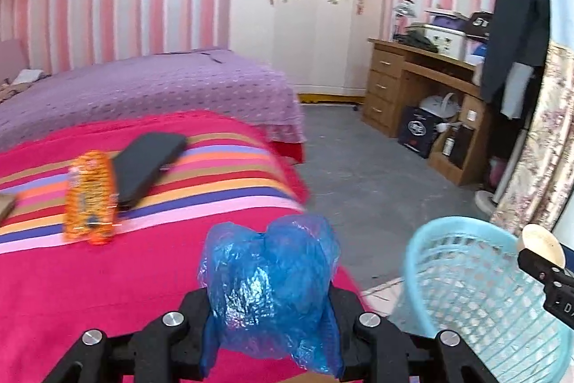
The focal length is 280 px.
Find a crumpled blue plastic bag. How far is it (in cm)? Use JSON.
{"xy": [270, 287], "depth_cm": 8.1}
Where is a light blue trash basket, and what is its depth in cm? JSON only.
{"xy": [488, 309], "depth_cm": 29.0}
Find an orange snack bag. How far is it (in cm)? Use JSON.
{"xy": [90, 198], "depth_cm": 24.3}
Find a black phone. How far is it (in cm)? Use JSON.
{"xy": [148, 167], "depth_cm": 29.6}
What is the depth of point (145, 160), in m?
0.306
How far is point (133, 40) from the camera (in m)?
2.183
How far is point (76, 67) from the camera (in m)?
2.080
